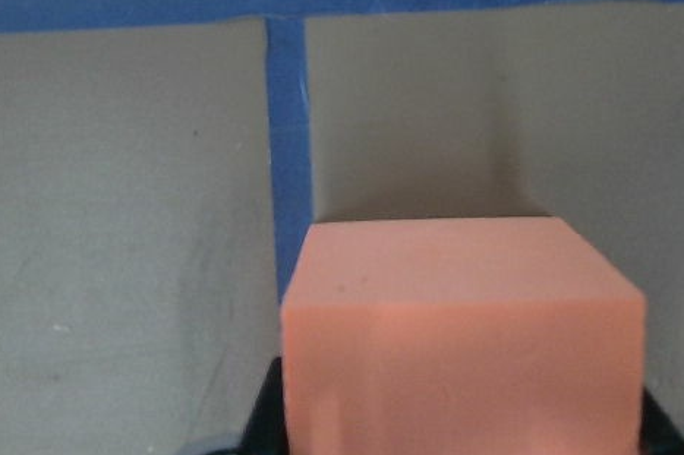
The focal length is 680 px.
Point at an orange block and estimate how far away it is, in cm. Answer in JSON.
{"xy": [465, 351], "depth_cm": 11.6}
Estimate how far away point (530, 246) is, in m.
0.15
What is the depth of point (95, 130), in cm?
16.8
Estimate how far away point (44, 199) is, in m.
0.17
